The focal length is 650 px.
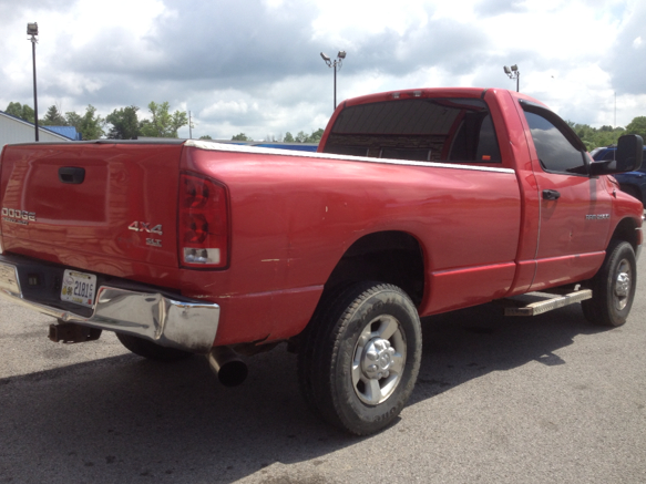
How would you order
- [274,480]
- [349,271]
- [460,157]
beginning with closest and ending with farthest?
1. [274,480]
2. [349,271]
3. [460,157]

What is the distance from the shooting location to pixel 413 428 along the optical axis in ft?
11.9

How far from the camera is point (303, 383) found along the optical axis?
11.0ft

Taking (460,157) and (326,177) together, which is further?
(460,157)

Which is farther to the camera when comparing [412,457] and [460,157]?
[460,157]

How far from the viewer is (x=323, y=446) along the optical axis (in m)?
3.37

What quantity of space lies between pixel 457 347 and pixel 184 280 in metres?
3.15

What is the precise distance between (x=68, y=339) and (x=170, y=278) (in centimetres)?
117

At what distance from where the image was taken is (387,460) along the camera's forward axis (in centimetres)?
322

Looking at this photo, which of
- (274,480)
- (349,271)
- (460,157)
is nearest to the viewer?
(274,480)

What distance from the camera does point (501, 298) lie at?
4.75 m

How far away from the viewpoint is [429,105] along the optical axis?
4.99 meters

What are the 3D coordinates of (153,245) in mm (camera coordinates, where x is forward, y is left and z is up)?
(2842, 750, -15)

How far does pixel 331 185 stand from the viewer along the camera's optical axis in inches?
125

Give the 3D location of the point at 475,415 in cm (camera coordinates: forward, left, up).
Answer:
(380, -90, -102)

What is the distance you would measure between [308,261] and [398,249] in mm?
1087

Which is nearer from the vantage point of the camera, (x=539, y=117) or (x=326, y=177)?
(x=326, y=177)

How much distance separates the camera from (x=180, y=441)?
340 centimetres

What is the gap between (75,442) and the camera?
3.34m

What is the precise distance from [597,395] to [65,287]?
3.29 m

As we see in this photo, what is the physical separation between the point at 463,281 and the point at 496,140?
117cm

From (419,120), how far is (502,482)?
291 centimetres

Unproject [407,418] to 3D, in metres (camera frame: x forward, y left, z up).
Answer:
(3.79, -0.49, -1.03)
